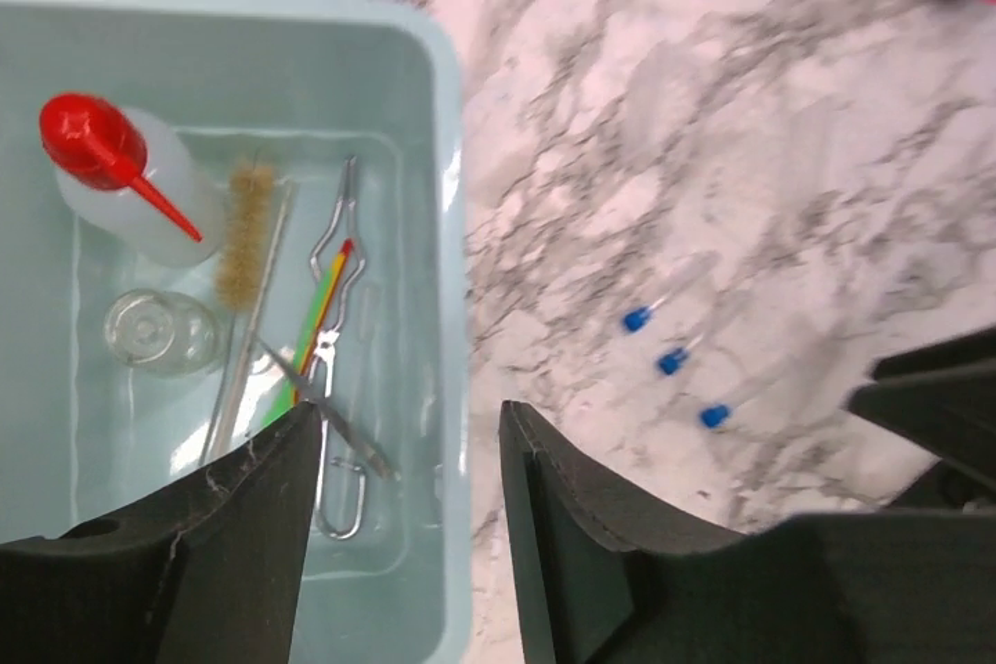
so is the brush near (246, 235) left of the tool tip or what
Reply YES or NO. YES.
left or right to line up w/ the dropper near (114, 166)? Left.
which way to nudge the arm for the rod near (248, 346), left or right Left.
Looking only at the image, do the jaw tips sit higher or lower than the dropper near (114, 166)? Lower.
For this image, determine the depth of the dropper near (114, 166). 233 mm.
